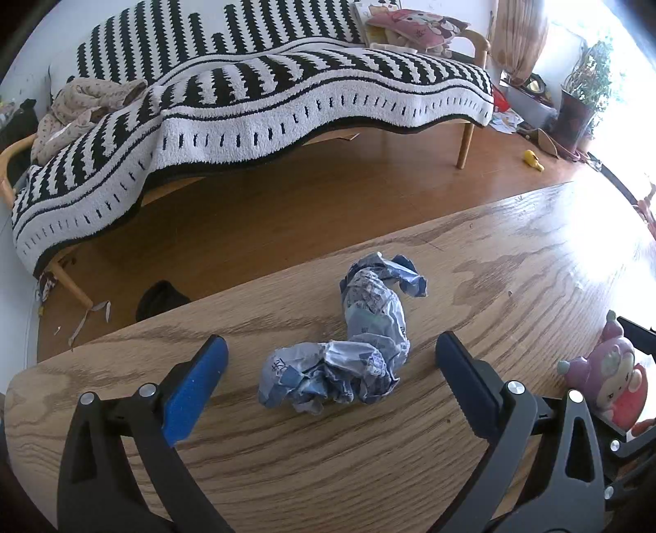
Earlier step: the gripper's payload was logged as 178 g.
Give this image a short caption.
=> Gripper over a crumpled wrapper on a table
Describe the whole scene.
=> A black gripper is open over a wooden table with a crumpled silvery-blue wrapper on it, and a purple and pink toy figure is at the right. Behind the table, a wooden-framed sofa covered with a black and white patterned blanket stands on a wooden floor. A potted plant sits in bright light at the upper right.
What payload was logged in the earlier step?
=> 178 g
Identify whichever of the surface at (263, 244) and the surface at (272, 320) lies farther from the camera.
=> The surface at (263, 244)
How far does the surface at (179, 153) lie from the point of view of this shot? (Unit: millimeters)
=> 386 mm
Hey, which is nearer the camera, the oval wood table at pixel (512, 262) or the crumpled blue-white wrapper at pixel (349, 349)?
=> The crumpled blue-white wrapper
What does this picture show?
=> A crumpled silvery-blue wrapper lies on a wooden table between the black jaws of a gripper, with a sofa draped in a black and white blanket behind it.
